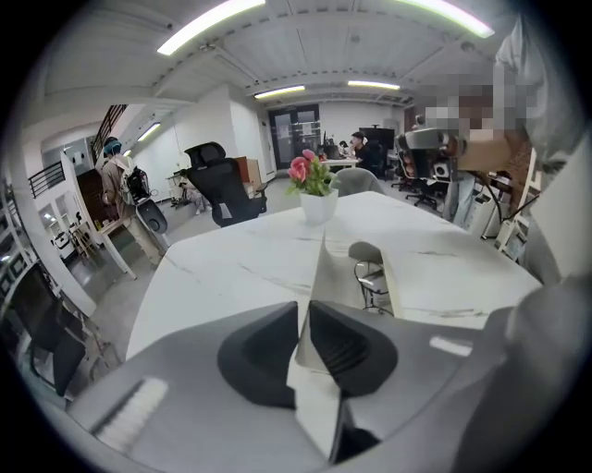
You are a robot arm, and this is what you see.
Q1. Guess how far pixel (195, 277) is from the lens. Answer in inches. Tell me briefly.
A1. From where the picture was taken, pixel (195, 277) is about 8.5in away.

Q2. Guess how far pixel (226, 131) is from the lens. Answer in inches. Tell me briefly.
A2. From where the picture was taken, pixel (226, 131) is about 104.5in away.

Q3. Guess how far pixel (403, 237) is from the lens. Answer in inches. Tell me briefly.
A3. From where the picture was taken, pixel (403, 237) is about 9.8in away.

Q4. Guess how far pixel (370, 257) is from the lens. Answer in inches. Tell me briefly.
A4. From where the picture was taken, pixel (370, 257) is about 8.1in away.

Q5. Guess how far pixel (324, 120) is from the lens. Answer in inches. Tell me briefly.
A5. From where the picture was taken, pixel (324, 120) is about 158.1in away.

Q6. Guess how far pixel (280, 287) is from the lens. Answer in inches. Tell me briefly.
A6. From where the picture was taken, pixel (280, 287) is about 7.4in away.

